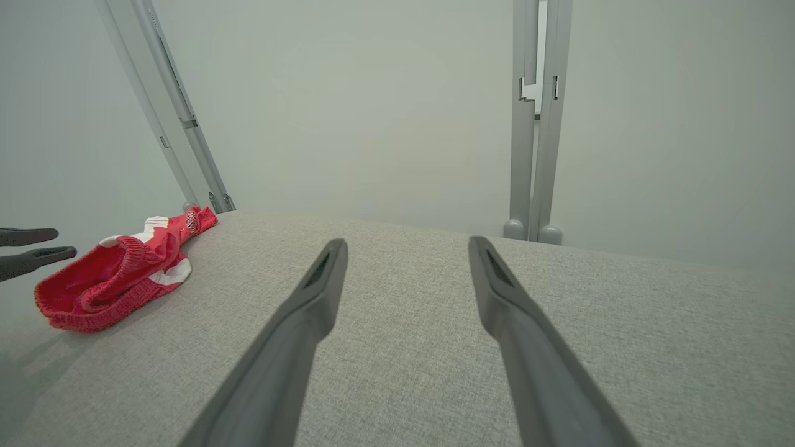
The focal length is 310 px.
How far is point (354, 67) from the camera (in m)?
0.650
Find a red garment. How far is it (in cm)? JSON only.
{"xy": [133, 267], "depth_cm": 28.7}
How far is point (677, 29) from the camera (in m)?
0.384
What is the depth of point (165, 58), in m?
0.933
